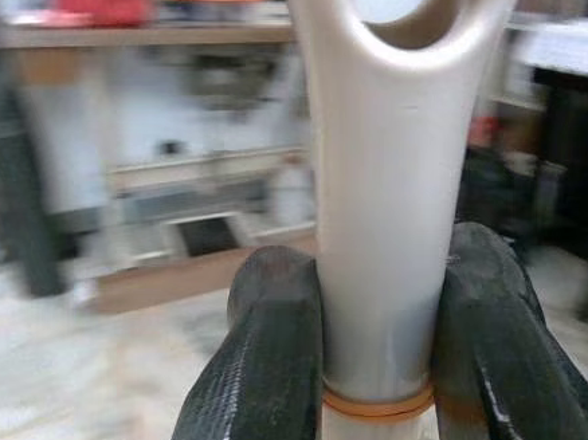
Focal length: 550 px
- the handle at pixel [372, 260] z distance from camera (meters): 0.077
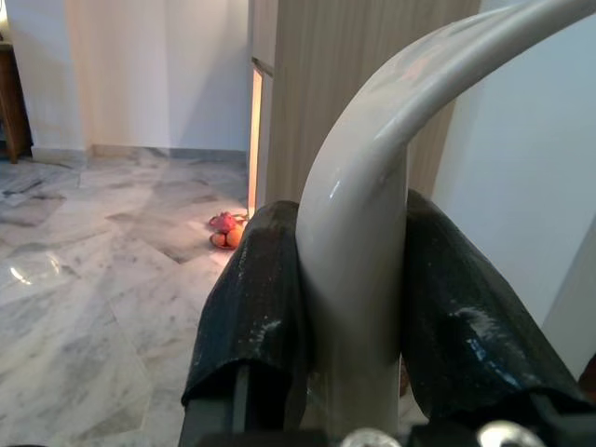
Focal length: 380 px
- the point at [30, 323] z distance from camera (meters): 1.085
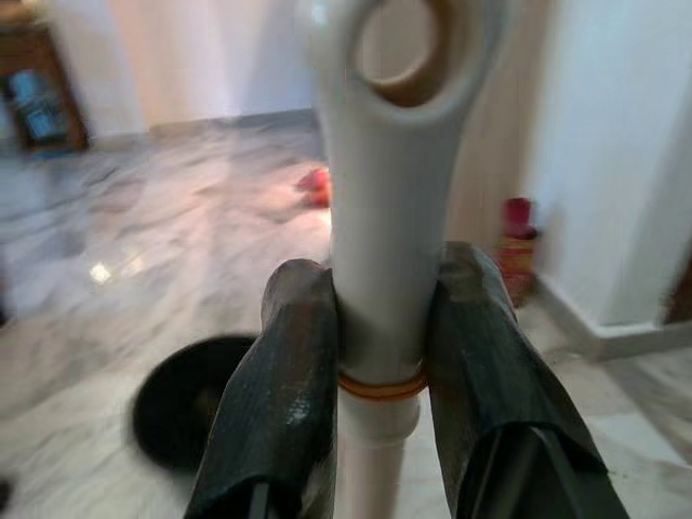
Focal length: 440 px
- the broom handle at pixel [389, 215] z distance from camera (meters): 0.069
